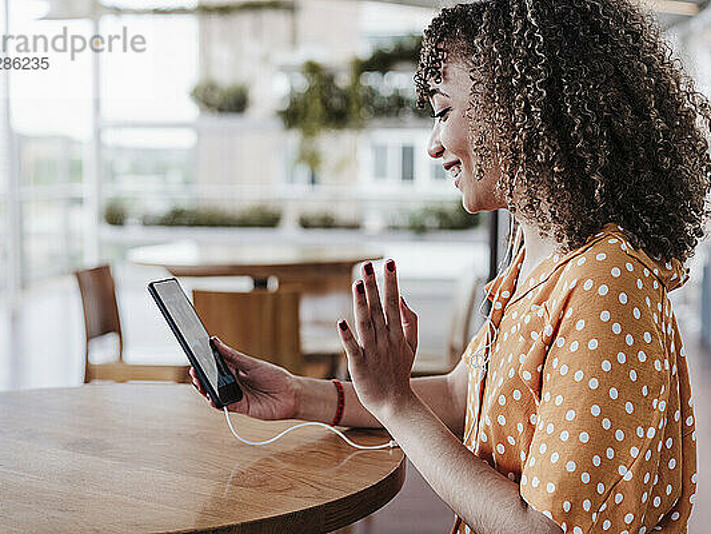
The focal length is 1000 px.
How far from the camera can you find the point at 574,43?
1.23 meters

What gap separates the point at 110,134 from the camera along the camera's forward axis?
26.5 feet

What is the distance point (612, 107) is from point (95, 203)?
6.46m

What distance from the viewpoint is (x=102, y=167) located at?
7345mm

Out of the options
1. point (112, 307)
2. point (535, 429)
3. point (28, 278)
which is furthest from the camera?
point (28, 278)

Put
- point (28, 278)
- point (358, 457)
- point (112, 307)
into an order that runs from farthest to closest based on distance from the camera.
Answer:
point (28, 278), point (112, 307), point (358, 457)

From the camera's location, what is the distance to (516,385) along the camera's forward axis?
4.06ft

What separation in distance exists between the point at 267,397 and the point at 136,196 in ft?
19.2

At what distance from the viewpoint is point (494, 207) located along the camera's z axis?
54.0 inches

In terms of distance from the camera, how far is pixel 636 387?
110 cm

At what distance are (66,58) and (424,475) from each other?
6898 mm

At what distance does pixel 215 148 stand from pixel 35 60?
9.24ft

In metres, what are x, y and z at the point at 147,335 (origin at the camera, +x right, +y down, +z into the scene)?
(-1.49, 0.49, 7.17)

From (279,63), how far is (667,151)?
6.34 meters

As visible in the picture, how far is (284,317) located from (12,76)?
18.7 feet

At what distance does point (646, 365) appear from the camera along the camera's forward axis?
1109 mm

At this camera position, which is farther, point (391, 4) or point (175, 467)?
point (391, 4)

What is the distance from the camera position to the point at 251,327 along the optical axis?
3.14m

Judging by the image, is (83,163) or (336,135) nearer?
(336,135)

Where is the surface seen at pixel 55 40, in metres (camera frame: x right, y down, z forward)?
(-2.05, -1.54, 6.82)

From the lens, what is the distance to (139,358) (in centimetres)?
645

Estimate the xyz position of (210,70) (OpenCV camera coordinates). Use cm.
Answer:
(-109, -148, 750)

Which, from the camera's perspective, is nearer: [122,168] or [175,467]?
[175,467]
